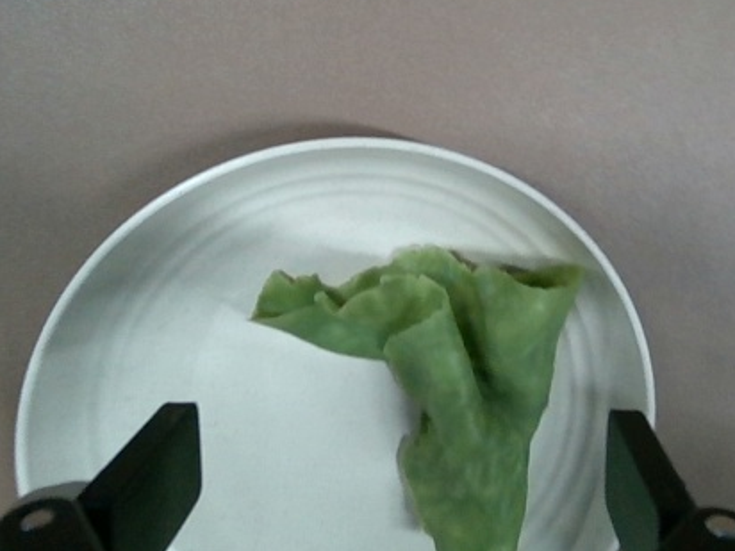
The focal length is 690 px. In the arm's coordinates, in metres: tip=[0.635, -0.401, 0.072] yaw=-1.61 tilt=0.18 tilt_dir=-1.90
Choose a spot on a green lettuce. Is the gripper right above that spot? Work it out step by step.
Green lettuce: pixel (464, 332)
Where the gripper would land: (384, 351)
Gap right in the picture ≈ 0.026 m
Gap up in the picture ≈ 0.006 m
Picture right, in the arm's axes = (cos(yaw), sin(yaw)) = (cos(-1.61), sin(-1.61)) = (-0.039, -0.999)
Picture up, in the arm's axes = (-sin(yaw), cos(yaw)) = (0.999, -0.039)
Move = gap right × picture right + gap up × picture up = 0.026 × (-0.039, -0.999) + 0.006 × (0.999, -0.039) = (0.005, -0.026) m
Goal = tip + move = (0.635, -0.401) + (0.005, -0.026) = (0.640, -0.427) m
Length of the move = √(0.005² + (-0.026)²) = 0.026 m
Lined up (within 0.02 m)? 0.026 ≥ 0.02, so no
